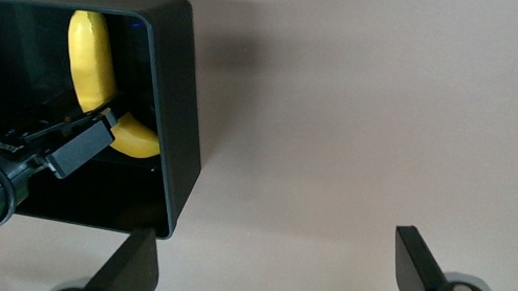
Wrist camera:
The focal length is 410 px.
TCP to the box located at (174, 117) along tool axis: 24 cm.
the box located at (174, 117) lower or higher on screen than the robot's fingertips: Higher.
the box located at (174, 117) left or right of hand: Left.
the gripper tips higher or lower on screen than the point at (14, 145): Lower.
